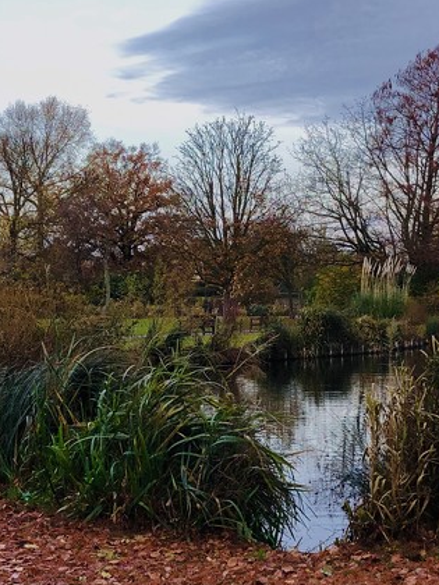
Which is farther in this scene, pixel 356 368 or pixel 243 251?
pixel 243 251

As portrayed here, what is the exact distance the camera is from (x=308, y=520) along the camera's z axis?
735 cm

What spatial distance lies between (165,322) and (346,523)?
8.25 meters

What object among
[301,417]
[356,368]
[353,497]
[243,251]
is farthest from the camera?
[243,251]

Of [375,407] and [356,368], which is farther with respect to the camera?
[356,368]

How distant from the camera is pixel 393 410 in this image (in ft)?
21.1

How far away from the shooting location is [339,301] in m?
28.8

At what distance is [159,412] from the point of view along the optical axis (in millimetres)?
6744

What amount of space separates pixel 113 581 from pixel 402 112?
3265 cm

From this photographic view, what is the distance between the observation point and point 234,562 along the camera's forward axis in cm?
568

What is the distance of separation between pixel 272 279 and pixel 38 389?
21.8 meters

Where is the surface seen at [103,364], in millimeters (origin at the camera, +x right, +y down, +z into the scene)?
(-1015, 642, 8277)

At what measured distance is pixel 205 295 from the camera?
86.7 ft

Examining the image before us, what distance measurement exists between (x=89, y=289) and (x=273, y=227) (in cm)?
606

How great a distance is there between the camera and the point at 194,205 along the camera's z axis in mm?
30329

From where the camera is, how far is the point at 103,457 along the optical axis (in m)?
6.74

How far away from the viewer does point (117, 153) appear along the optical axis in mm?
41289

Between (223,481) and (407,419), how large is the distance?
1.40 metres

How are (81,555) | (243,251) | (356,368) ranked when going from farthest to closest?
(243,251)
(356,368)
(81,555)

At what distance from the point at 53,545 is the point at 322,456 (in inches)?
163

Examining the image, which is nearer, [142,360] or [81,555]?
[81,555]

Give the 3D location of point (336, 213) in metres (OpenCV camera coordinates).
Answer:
(4.46, -2.94, 35.69)

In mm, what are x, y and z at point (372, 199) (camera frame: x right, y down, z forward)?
(5875, -3494, 35932)
